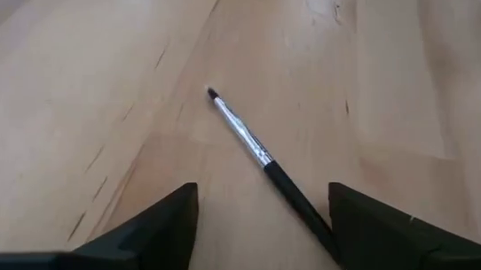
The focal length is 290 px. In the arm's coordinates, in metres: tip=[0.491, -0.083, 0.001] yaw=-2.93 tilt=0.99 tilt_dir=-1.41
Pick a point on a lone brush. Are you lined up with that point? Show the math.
Lone brush: pixel (264, 159)
Spot straight below the gripper: (264, 200)
Error right in the picture ≈ 0.001 m
Error up in the picture ≈ 0.017 m
Picture right, in the arm's axes = (cos(yaw), sin(yaw)) = (cos(-2.93), sin(-2.93)) = (-0.978, -0.210)
Picture up, in the arm's axes = (-sin(yaw), cos(yaw)) = (0.210, -0.978)
Move = error right × picture right + error up × picture up = 0.001 × (-0.978, -0.210) + 0.017 × (0.210, -0.978) = (0.003, -0.017) m
Target = tip + move = (0.491, -0.083) + (0.003, -0.017) = (0.494, -0.100) m
Length of the move = √(0.003² + (-0.017)²) = 0.017 m
Lined up (within 0.02 m)? 0.017 < 0.02, so yes
